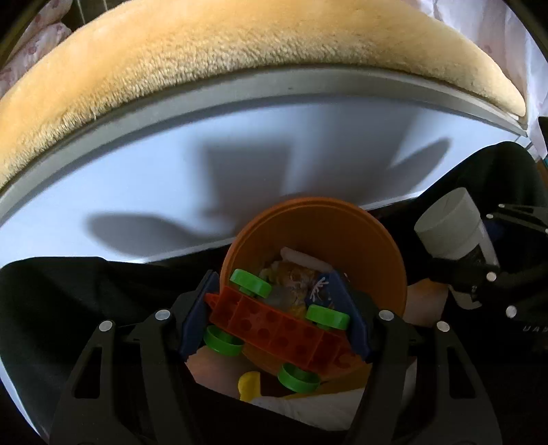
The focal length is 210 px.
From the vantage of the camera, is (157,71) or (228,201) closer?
(157,71)

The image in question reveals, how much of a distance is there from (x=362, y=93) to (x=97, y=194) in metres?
0.273

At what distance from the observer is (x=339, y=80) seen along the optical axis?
0.373 ft

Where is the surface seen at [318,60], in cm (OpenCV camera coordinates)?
(2.4, -9.1, 9.1)

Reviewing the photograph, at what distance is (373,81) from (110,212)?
0.305 meters

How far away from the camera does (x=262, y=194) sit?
28.4cm

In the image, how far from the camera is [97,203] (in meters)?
0.180

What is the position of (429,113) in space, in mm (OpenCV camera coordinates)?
(193, -137, 185)

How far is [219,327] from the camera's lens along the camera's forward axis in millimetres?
86

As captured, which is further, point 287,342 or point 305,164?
point 305,164

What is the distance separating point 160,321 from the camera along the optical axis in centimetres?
6.5

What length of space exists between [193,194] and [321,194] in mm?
197

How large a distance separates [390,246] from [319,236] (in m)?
0.127

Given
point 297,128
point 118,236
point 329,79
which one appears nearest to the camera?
point 329,79

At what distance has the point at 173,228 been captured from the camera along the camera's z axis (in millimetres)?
296

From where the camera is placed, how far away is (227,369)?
39.1cm

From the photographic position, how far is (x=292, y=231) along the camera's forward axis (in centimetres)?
33.9

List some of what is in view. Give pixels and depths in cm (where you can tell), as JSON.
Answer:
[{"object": "white bed frame panel", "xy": [171, 164], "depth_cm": 18.0}, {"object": "orange bowl", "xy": [342, 236], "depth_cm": 32.4}, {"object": "open black trash bag", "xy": [85, 308]}, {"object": "fuzzy yellow blanket", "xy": [239, 51], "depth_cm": 7.5}]
